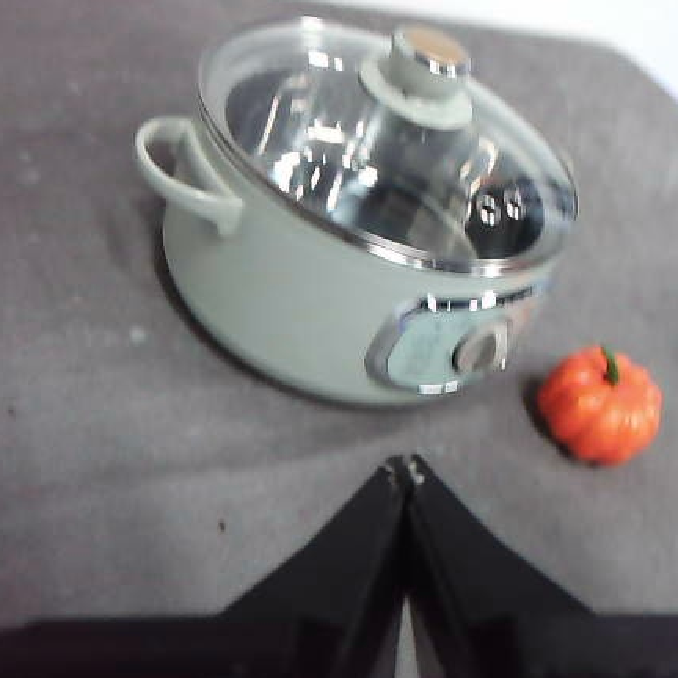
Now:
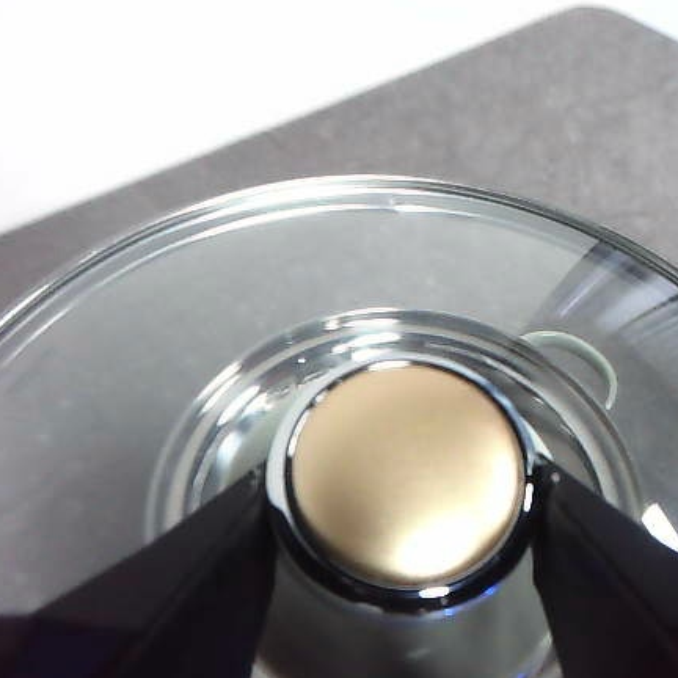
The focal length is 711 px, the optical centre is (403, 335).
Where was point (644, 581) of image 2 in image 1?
on the gripper
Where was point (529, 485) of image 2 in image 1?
moved
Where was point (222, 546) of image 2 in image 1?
on the gripper
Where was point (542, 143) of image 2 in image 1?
[546, 103]
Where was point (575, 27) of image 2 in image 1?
[595, 52]
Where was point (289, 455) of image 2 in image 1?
moved
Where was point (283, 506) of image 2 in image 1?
moved
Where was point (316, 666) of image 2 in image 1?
out of view
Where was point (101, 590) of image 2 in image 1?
on the gripper
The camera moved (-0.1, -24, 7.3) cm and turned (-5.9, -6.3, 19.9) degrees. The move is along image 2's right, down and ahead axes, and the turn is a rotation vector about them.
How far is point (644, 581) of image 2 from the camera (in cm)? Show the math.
Same point in image 1: it moves with the camera, so can't triangulate
Depth by eye ≈ 8.6 cm
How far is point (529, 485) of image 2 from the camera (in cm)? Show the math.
Same point in image 1: it moved, so can't triangulate
Depth by eye ≈ 11.6 cm
